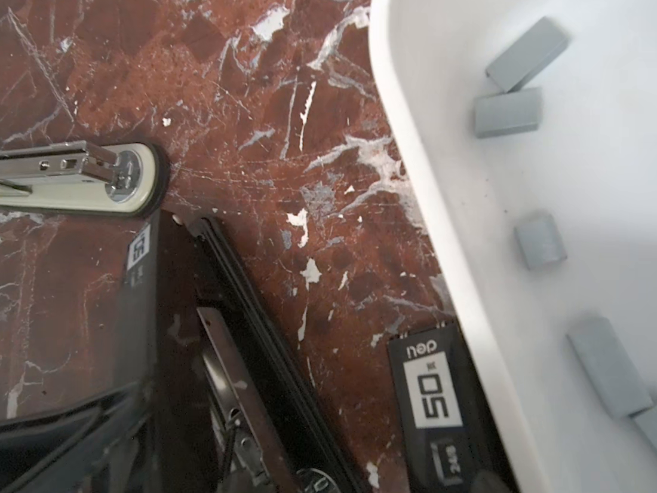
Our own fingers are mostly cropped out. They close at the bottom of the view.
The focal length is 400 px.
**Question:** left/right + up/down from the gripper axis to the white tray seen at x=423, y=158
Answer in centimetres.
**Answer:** right: 1.8 centimetres, up: 6.4 centimetres

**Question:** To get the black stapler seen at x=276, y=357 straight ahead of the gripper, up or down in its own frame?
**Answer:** down

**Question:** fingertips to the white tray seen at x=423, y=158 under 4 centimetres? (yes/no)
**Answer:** no

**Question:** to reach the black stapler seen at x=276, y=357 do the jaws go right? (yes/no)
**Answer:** no

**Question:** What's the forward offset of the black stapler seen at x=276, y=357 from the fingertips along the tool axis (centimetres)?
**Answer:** 7.8 centimetres

